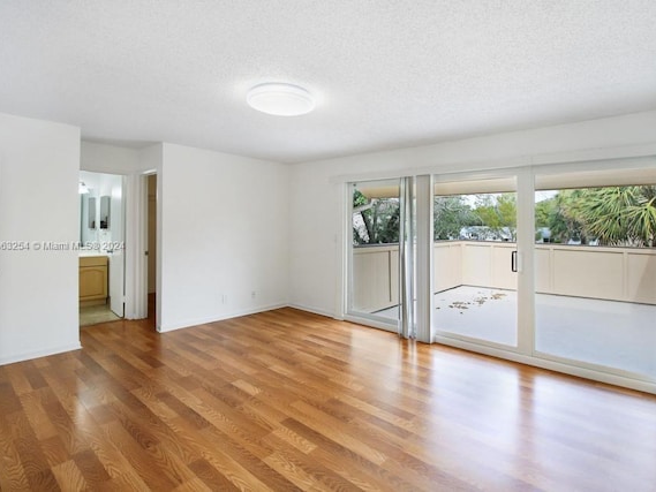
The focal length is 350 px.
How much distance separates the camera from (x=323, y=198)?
5689 millimetres

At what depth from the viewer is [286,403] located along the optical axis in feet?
9.19

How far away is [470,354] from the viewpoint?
12.8ft

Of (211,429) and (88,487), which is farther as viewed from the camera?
(211,429)

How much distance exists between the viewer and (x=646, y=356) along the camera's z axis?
306 cm

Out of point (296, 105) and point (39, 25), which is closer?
point (39, 25)

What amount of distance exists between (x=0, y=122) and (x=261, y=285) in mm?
3670

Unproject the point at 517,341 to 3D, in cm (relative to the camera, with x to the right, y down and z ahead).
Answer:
(209, 105, 371)

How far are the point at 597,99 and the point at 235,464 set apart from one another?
375cm

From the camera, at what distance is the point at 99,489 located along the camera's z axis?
1.90 m

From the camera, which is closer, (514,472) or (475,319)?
(514,472)

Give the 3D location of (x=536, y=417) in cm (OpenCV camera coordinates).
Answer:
(158, 130, 254)

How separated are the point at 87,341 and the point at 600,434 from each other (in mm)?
5249

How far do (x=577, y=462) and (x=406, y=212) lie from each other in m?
3.10

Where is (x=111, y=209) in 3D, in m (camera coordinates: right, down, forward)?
(-3.51, -0.60, 5.79)

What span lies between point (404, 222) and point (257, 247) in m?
2.55

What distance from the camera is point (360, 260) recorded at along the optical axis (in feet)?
17.8

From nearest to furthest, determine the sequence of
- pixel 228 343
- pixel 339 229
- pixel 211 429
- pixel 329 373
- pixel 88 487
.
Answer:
pixel 88 487 → pixel 211 429 → pixel 329 373 → pixel 228 343 → pixel 339 229

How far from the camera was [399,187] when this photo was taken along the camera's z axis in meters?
4.65

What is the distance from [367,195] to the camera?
209 inches

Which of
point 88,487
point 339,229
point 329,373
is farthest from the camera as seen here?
point 339,229

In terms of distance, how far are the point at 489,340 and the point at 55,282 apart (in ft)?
16.2

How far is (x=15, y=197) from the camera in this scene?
3.70 meters
